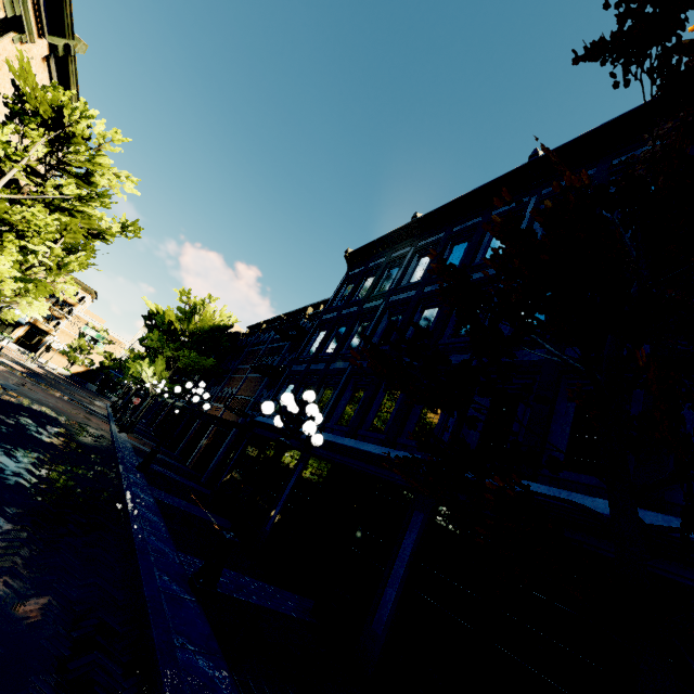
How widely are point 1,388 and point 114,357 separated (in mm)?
41420

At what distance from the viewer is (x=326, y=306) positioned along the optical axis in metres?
17.8

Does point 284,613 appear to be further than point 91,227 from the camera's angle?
No

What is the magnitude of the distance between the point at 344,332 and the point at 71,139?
13791 millimetres

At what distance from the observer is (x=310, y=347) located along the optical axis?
16.4 metres

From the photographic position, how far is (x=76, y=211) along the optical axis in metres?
16.1

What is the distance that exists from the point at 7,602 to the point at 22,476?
169 inches

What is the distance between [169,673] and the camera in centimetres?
338

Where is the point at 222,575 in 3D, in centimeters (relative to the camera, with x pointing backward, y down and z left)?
(-671, 441, 240)

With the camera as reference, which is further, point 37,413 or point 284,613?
point 37,413

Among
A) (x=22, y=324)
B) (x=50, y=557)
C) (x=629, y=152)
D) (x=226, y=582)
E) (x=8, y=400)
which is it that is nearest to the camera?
(x=50, y=557)

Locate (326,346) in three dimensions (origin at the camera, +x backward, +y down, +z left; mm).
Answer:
(-15133, -24, 875)

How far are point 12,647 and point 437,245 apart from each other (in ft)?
44.8

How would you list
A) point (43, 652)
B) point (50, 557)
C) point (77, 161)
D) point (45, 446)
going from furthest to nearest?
point (77, 161)
point (45, 446)
point (50, 557)
point (43, 652)

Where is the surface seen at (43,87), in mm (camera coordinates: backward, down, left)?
(-14734, -11028, 12870)

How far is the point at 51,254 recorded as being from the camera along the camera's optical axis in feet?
61.8

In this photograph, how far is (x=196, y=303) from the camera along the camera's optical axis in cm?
2350

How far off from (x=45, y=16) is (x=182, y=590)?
2243 cm

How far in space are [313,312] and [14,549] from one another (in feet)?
59.0

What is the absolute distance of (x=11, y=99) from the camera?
1275 cm

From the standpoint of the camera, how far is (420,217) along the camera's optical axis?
1437 cm

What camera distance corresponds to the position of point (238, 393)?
2331cm
